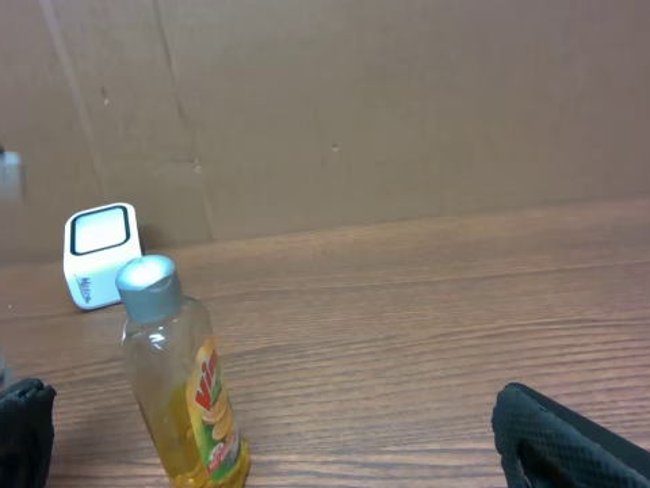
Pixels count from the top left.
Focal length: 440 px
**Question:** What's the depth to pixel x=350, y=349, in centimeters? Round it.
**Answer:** about 40 centimeters

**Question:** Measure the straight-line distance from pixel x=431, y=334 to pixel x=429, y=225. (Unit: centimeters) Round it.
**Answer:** about 24 centimeters

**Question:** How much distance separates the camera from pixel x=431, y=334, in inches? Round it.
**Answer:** about 16 inches

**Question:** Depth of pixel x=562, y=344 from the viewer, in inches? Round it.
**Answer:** about 15 inches

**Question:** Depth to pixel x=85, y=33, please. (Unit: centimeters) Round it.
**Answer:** about 52 centimeters

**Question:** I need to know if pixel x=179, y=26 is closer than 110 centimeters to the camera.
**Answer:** yep

